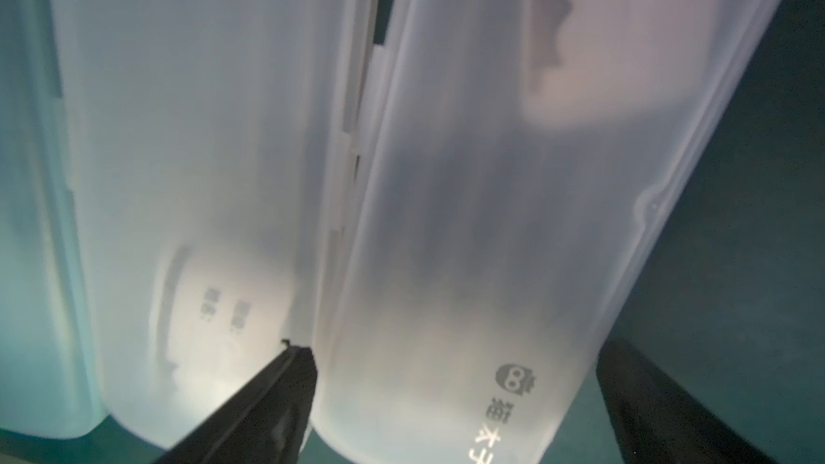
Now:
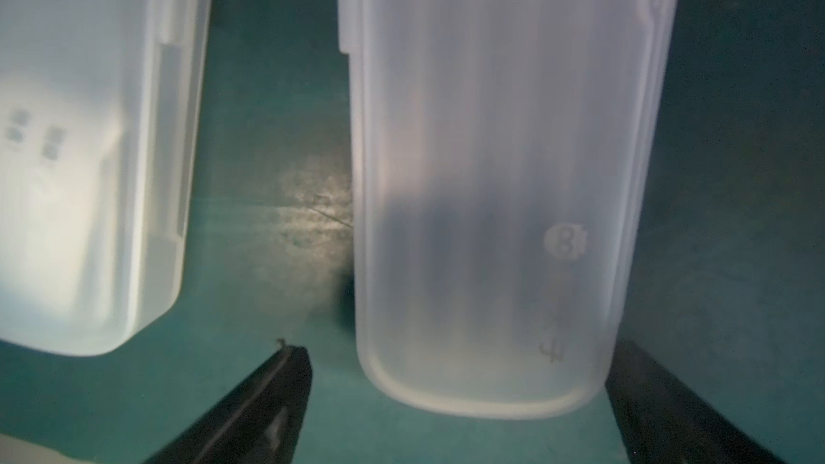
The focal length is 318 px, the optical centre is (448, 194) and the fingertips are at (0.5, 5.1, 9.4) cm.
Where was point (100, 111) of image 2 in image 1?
[281, 281]
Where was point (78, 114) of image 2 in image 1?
[261, 286]
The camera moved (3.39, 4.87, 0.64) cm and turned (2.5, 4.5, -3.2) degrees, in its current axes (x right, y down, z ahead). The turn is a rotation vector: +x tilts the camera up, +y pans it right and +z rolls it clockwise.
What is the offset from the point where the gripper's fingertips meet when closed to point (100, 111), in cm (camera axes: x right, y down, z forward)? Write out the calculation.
Same point in image 1: (281, 281)
Lens distortion: small
With the camera's turn undone = (281, 281) rotated by (-2.5, -4.5, 3.2) degrees = (240, 290)
Parallax in y = 290 - 111 = 179 px
Pixels from centre = 290 - 194 = 96 px
Depth = (focal length * move down - pixels from centre * move ahead) / parallax = (318 * 4.87 - 96 * 0.64) / 179 = (1548.66 - 61.44) / 179 = 1487.22 / 179 = 8.3 cm
Right of the camera: about -9.2 cm
Down from the camera: about -2.0 cm
From the fingertips = (right, down, depth) - fingertips = (-9.2, -2.0, 8.3) - (0.5, 5.1, 9.4) = (-9.7, -7.1, -1.1) cm
Between the fingers? no
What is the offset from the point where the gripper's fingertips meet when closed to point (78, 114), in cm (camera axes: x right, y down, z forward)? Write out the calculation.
Same point in image 1: (261, 286)
Lens distortion: small
With the camera's turn undone = (261, 286) rotated by (-2.5, -4.5, 3.2) degrees = (217, 294)
Parallax in y = 294 - 114 = 180 px
Pixels from centre = 294 - 194 = 100 px
Depth = (focal length * move down - pixels from centre * move ahead) / parallax = (318 * 4.87 - 100 * 0.64) / 180 = (1548.66 - 64) / 180 = 1484.66 / 180 = 8.2 cm
Right of the camera: about -9.6 cm
Down from the camera: about -1.9 cm
From the fingertips = (right, down, depth) - fingertips = (-9.6, -1.9, 8.2) - (0.5, 5.1, 9.4) = (-10.1, -7.0, -1.2) cm
Between the fingers? no
